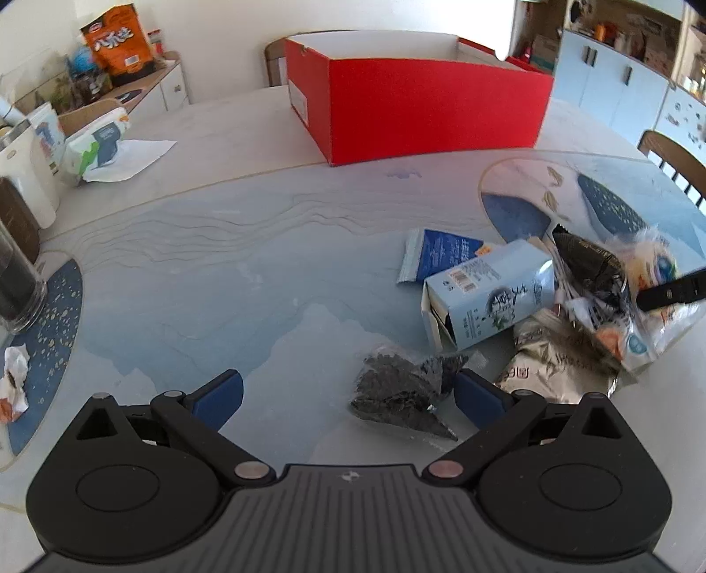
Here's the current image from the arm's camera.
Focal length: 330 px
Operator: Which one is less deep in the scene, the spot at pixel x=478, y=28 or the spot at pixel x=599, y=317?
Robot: the spot at pixel x=599, y=317
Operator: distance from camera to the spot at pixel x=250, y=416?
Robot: 15.8 centimetres
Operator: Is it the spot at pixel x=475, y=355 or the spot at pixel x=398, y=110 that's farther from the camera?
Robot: the spot at pixel x=398, y=110
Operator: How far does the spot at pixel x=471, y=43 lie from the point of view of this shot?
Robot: 36.9 centimetres
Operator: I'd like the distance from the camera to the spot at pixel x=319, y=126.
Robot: 30.4 centimetres
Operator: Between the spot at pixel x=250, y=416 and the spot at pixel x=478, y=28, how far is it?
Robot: 147.4 centimetres
